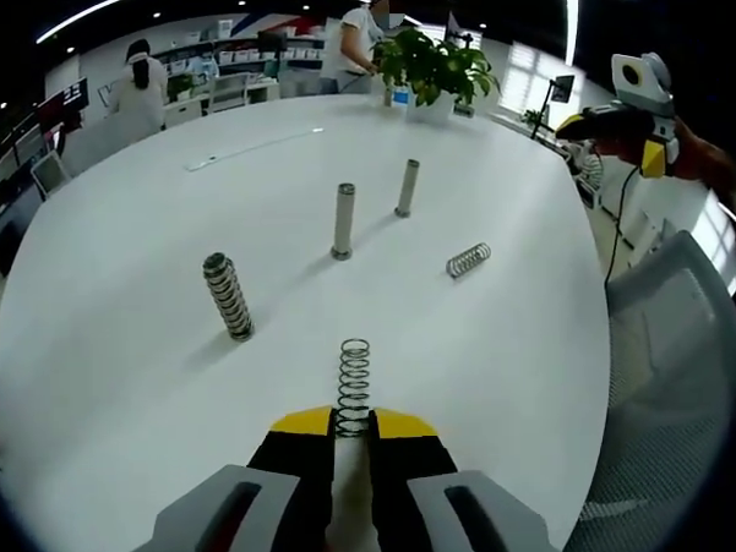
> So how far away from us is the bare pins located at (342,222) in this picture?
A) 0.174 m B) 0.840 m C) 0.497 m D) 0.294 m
A) 0.174 m
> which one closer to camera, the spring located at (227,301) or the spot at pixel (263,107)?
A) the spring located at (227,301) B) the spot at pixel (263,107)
A) the spring located at (227,301)
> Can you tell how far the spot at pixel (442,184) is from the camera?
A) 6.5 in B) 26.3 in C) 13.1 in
C) 13.1 in
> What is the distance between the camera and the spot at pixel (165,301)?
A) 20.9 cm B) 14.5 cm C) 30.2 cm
B) 14.5 cm
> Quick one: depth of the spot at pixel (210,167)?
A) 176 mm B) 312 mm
B) 312 mm
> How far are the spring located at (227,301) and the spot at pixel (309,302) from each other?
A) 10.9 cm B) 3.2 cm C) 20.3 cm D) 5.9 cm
D) 5.9 cm
